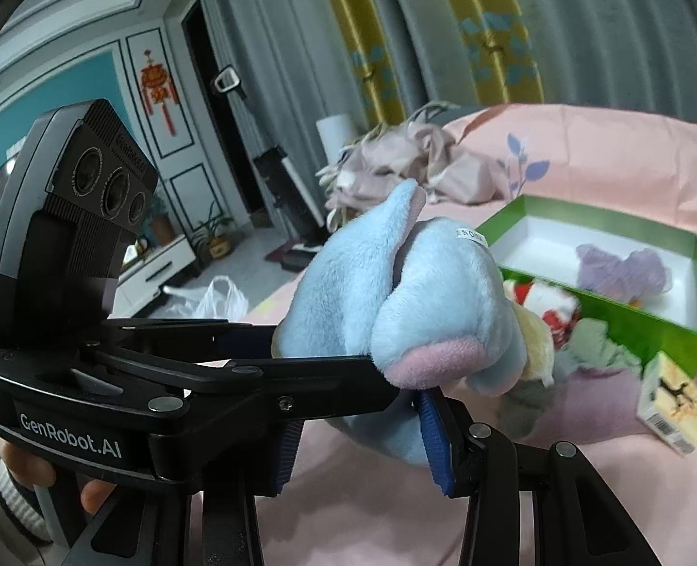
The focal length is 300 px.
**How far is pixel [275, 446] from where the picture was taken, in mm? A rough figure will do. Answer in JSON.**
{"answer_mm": 63}

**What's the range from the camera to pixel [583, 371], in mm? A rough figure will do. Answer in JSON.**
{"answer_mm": 157}

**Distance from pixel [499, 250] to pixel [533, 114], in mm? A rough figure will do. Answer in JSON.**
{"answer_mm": 393}

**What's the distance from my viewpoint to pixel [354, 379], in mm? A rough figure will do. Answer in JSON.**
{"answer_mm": 80}

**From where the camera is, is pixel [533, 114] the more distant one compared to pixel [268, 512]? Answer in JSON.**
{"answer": true}

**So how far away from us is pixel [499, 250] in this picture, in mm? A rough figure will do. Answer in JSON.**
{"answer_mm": 348}

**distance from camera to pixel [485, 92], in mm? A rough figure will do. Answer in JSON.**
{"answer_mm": 815}

